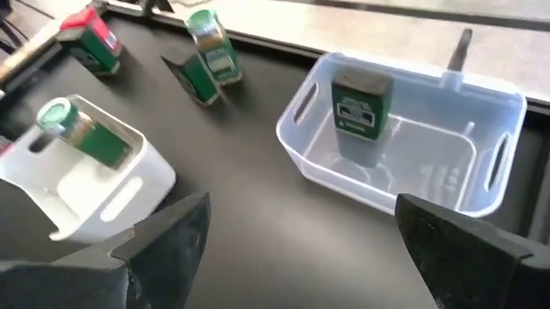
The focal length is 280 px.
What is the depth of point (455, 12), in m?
1.577
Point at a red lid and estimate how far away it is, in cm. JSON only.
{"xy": [77, 21], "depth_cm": 50.5}
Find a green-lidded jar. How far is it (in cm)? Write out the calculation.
Location: (62, 120)
Opposite edges: (73, 146), (93, 120)
Size in pixels = √((93 - 73)² + (146 - 120)²) = 33 px
True size ≈ 4.0 cm
Distance = focal length · true size / size in pixels = 280 · 4.0 / 33 = 33.9 cm
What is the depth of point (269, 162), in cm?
36.0
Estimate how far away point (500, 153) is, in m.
0.254
